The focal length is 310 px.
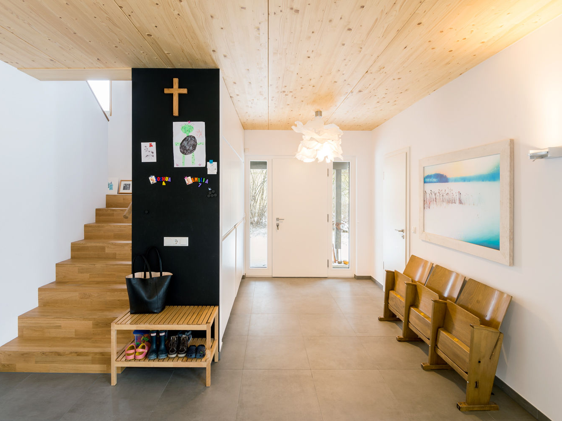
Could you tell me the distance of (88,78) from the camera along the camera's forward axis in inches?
109

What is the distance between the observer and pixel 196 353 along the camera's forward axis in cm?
238

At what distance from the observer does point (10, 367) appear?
244 centimetres

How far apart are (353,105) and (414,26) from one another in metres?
1.81

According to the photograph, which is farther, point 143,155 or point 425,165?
point 425,165

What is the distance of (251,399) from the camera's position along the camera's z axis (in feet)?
7.18

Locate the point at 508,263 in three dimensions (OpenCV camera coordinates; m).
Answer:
(1.61, 0.38, 2.23)

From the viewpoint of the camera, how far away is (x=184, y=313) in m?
2.47

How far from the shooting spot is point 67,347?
2494 mm

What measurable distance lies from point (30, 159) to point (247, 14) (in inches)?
93.7

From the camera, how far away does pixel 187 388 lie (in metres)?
2.30

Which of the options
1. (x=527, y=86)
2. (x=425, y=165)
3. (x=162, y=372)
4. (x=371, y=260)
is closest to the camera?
(x=527, y=86)

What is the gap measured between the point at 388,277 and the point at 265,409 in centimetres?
204

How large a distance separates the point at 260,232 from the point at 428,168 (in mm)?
2937

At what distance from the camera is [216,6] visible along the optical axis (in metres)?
1.77

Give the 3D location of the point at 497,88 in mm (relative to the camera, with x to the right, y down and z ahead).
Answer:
(1626, -921, 2375)

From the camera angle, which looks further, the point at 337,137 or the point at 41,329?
the point at 337,137

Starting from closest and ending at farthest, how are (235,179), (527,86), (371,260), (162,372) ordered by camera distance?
(527,86), (162,372), (235,179), (371,260)

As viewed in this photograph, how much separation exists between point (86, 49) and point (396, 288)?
3587 millimetres

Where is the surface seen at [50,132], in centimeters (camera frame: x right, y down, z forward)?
(-230, -78, 310)

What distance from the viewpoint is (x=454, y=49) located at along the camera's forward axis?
7.52ft

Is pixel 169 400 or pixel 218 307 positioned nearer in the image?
pixel 169 400

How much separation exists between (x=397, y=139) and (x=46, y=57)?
382cm
